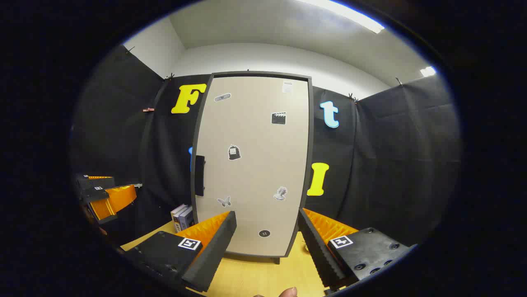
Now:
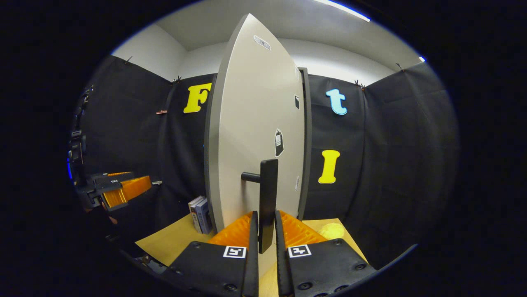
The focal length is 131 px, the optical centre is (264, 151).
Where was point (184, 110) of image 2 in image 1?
[172, 110]
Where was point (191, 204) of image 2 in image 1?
[173, 213]
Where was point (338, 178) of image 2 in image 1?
[326, 191]
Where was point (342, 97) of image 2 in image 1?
[335, 110]
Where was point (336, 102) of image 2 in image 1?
[329, 115]
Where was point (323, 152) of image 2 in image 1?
[313, 165]
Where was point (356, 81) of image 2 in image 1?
[350, 95]
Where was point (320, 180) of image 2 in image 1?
[308, 193]
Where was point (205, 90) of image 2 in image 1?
[196, 91]
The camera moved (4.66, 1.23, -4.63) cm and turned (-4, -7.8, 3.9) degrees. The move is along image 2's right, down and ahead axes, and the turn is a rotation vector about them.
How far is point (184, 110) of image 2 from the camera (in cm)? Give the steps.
Match in image 1: (172, 110)
Lens distortion: too large to triangulate
Estimated depth: about 94.3 cm
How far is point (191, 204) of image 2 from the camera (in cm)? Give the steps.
Match in image 1: (173, 213)
Lens distortion: too large to triangulate
Estimated depth: about 58.5 cm
